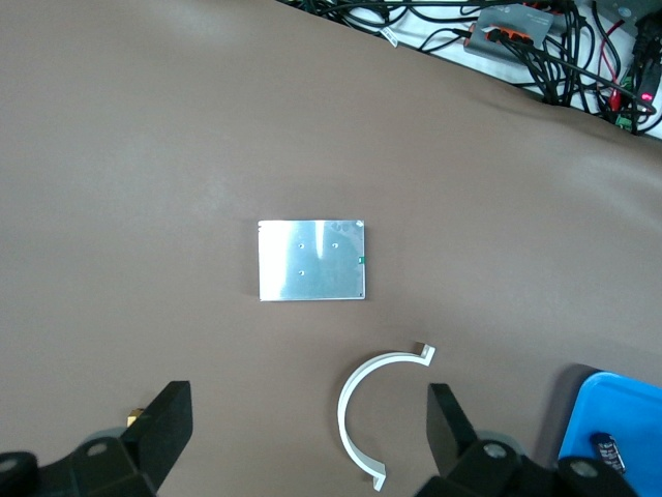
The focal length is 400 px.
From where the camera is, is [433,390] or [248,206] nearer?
[433,390]

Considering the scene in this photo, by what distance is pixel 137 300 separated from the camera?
1.706 ft

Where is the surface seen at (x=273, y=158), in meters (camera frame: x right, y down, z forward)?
(-0.081, -0.125, 0.532)

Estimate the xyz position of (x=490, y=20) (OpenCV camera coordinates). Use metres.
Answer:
(0.205, -0.304, 0.520)

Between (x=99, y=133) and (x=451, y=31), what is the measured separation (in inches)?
19.33

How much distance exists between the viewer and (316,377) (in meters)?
0.54

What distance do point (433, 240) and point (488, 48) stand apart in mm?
268

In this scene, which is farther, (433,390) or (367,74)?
(367,74)

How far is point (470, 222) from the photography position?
0.55m

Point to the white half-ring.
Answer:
[343, 410]

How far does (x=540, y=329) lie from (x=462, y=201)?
210 millimetres

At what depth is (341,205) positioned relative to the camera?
53.9 cm

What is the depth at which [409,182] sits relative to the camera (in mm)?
545

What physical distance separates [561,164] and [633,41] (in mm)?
207

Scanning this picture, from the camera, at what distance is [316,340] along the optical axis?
1.758 feet

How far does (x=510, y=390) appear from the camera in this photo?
0.55 meters

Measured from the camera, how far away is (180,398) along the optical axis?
0.14 meters
